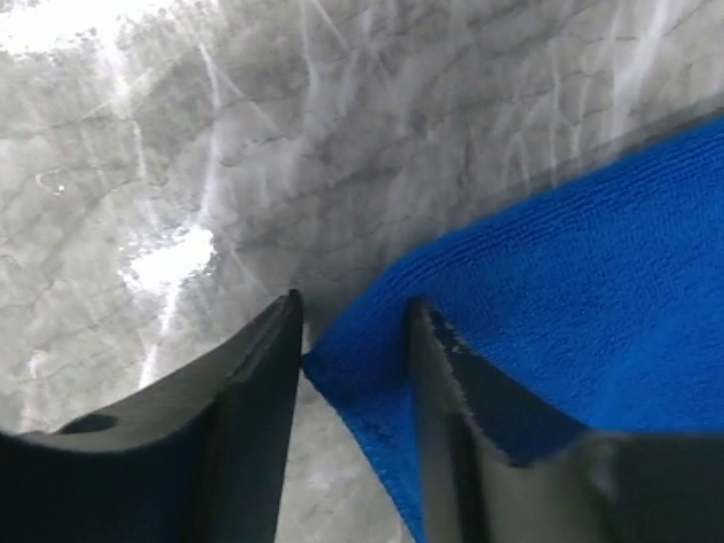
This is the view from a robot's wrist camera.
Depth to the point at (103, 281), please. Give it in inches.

5.8 in

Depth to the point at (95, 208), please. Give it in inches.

5.4 in

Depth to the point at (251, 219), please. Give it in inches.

5.6 in

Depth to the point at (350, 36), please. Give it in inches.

4.9 in

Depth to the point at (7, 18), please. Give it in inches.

4.7 in

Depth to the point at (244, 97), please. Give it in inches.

5.1 in

